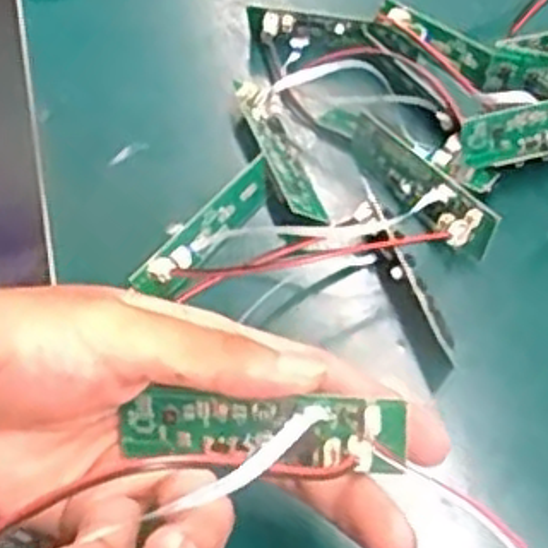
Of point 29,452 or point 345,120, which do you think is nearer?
point 29,452

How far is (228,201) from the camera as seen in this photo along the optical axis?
40.5cm

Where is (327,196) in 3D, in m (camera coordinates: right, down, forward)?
(0.023, -0.034, 0.418)

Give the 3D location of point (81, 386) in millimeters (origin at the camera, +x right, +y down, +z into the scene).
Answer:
(-52, 30, 256)

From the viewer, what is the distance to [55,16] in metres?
0.498

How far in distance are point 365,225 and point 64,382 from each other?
0.534ft

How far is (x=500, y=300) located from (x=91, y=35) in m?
0.253

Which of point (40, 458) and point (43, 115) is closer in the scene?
point (40, 458)

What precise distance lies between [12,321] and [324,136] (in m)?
0.216

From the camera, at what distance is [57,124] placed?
46.8cm

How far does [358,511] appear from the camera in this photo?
0.251 m

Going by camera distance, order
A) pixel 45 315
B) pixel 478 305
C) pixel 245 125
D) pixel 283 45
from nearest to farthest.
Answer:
pixel 45 315
pixel 478 305
pixel 245 125
pixel 283 45

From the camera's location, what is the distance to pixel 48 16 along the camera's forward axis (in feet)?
1.631

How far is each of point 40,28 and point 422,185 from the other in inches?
8.68

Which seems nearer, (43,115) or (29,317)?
(29,317)

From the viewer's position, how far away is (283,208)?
0.398 meters

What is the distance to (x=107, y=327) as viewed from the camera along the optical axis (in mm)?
258

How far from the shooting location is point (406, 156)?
1.319 ft

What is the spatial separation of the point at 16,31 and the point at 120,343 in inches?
11.66

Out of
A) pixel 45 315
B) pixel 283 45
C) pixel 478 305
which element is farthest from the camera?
pixel 283 45

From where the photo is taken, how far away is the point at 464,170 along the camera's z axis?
40.4cm

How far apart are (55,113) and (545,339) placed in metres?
0.254

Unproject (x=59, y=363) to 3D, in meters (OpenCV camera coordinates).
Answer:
(-0.057, 0.024, 0.255)
